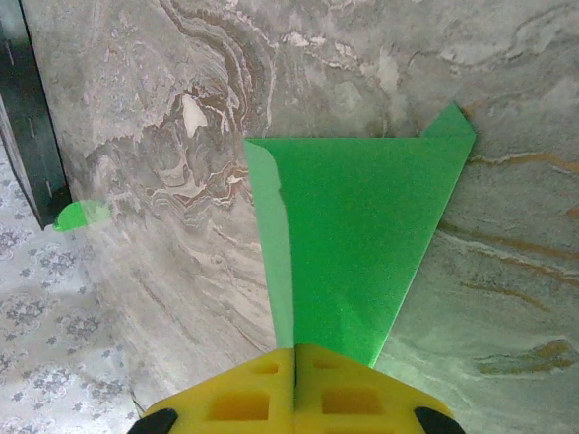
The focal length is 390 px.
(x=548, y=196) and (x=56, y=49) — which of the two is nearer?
(x=548, y=196)

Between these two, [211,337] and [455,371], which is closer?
[455,371]

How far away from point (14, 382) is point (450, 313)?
2.283ft

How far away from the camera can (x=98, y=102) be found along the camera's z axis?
10.87 inches

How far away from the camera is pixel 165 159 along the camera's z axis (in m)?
0.209

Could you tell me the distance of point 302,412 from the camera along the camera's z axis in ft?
0.204

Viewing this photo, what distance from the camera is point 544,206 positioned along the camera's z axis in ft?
0.234

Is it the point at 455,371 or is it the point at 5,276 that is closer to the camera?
the point at 455,371

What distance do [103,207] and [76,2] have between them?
180mm

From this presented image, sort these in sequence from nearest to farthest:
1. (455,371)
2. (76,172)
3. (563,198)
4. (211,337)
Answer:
(563,198) → (455,371) → (211,337) → (76,172)

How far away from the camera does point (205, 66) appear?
0.149 metres

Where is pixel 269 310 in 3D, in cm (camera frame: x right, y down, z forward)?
(-0.9, 4.1, 16.8)

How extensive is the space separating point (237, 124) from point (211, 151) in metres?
0.027

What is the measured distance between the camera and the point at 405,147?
0.265 ft

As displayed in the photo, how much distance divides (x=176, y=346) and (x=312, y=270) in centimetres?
25.7

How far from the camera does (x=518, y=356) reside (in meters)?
0.084

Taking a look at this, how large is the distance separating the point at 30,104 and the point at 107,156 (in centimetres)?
20.4

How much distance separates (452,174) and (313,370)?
5.0cm

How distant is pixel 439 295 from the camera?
96mm

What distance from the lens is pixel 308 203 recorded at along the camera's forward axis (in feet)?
0.300

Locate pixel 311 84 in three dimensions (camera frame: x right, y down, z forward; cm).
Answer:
(0.6, -3.7, 10.8)

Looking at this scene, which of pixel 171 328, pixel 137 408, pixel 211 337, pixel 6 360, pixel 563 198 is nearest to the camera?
pixel 563 198

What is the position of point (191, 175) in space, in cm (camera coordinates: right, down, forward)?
(-4.8, -2.0, 19.0)
